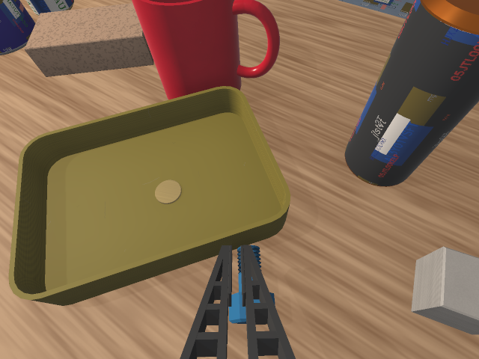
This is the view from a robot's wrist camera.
Question: Are my finger tips less than 4 cm off from the coin seen at [168, 191]? Reply YES or NO.
Answer: NO.

Question: how far is the can seen at [418, 92] away from the gripper tips
(in cm)
Answer: Around 13 cm to the can seen at [418, 92].

Question: How far must I translate sideways so my jaws align with the box seen at [88, 40]? (in cm)
Answer: That's 15 cm to the left.

Question: which direction should the robot hand go, and how much, to face the spot at pixel [395, 165] straight on
(in cm)
Answer: Shift 11 cm to the right and 3 cm up.

Question: is the cube seen at [447, 289] left of the jaws
Reply YES or NO.
Answer: NO.

Question: How far in front of the tool tip does the box seen at [88, 40] sit along the gripper's pointing direction, ignoring sideways offset? (in cm)
Answer: The box seen at [88, 40] is 19 cm ahead.

Question: Gripper needs to face the mug seen at [202, 42]. What's the shift across and up/down? (in cm)
Answer: Approximately 2 cm to the left and 11 cm up.

